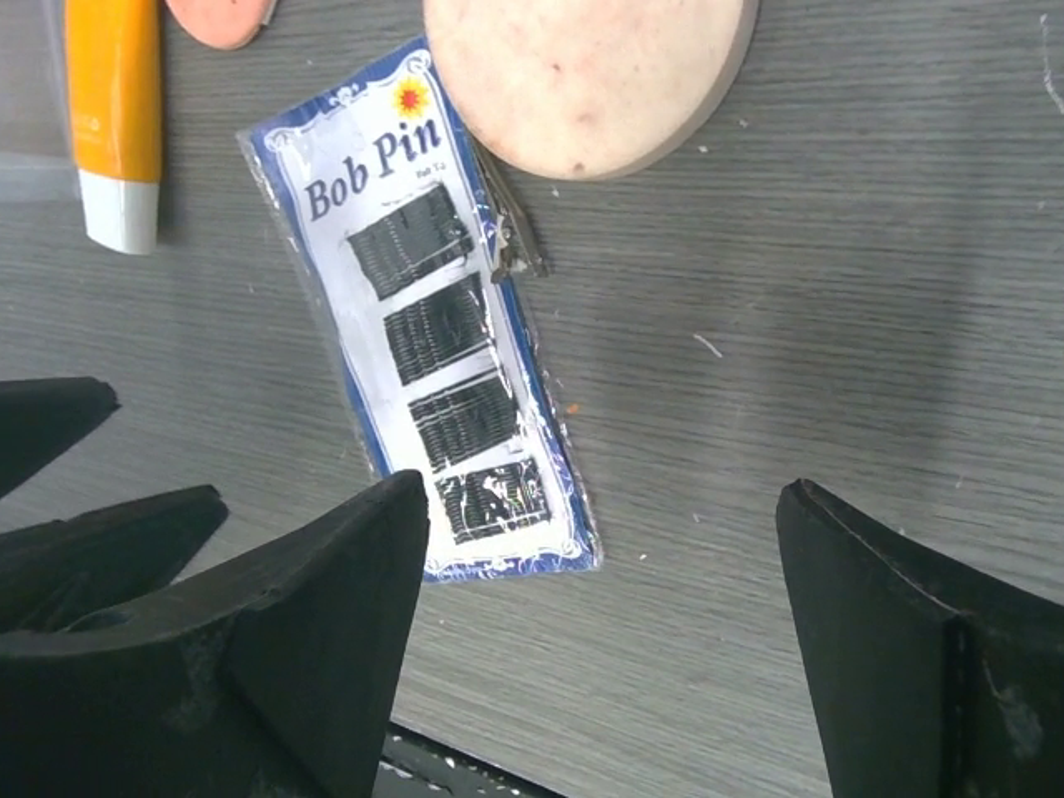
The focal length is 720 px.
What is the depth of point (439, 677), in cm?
27.9
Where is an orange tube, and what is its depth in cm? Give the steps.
Location: (102, 117)
Endpoints: (72, 128), (161, 125)
Apparent span = √((161 − 72)² + (128 − 125)²) = 89 px
Physical span ≈ 3.2 cm
Depth = focal length × physical span ÷ apparent span = 720 × 3.2 ÷ 89 = 25.9 cm
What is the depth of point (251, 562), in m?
0.096
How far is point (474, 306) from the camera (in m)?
0.224
